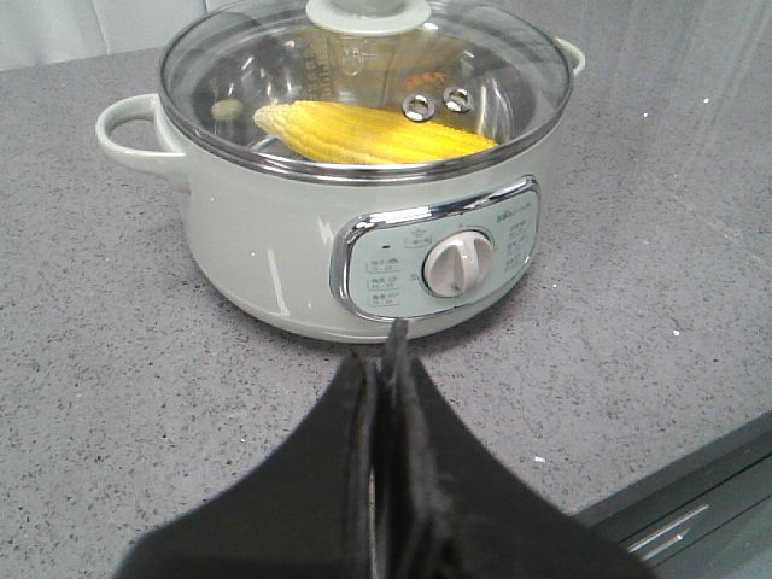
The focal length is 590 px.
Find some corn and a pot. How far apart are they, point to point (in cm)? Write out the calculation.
Corn: at (375, 134), depth ≈ 38.2 cm
Pot: at (363, 205), depth ≈ 27.9 cm
Difference across the image ≈ 5.6 cm
Depth difference = 38.2 − 27.9 = 10.3 cm
Distance = √(difference across the image² + depth difference²) = √(5.6² + 10.3²) = 11.7 cm
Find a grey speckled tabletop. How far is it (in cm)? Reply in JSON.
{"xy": [110, 399], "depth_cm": 33.7}
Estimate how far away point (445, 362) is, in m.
0.36
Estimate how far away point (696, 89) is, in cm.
62.4
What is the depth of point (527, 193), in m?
0.31
